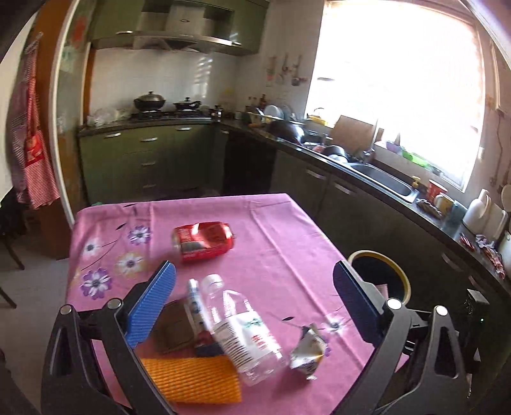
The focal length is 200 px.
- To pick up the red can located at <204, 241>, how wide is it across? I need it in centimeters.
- 7.2 centimeters
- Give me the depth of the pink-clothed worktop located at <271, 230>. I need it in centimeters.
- 48.2 centimeters
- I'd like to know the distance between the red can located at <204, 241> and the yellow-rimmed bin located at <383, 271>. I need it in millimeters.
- 557 millimeters
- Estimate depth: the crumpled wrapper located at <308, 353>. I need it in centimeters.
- 19.8 centimeters
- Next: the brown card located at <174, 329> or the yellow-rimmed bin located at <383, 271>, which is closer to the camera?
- the brown card
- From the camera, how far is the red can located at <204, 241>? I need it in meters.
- 0.342 meters
